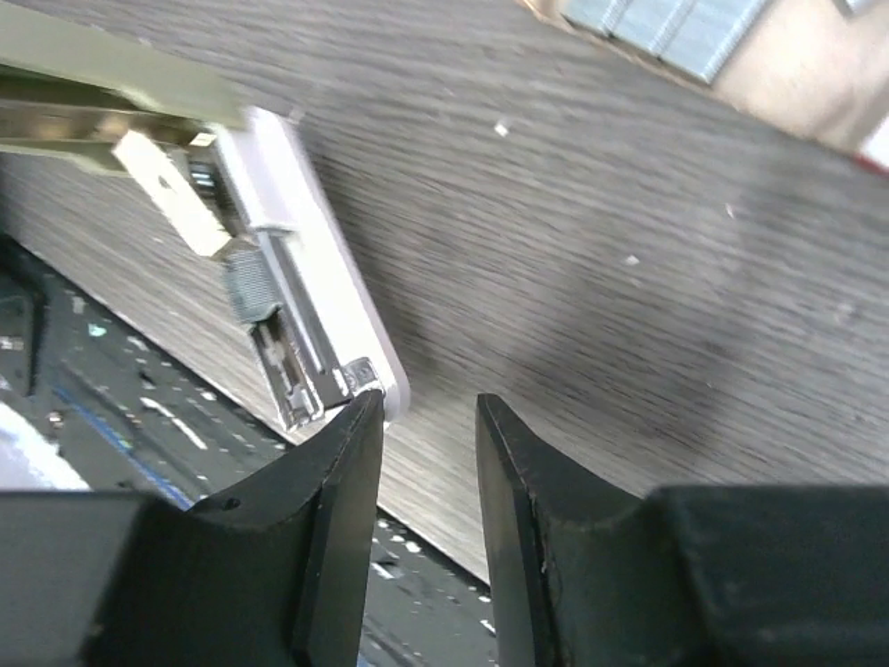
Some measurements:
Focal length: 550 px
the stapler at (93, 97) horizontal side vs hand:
left
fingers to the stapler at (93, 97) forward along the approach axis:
0.036 meters
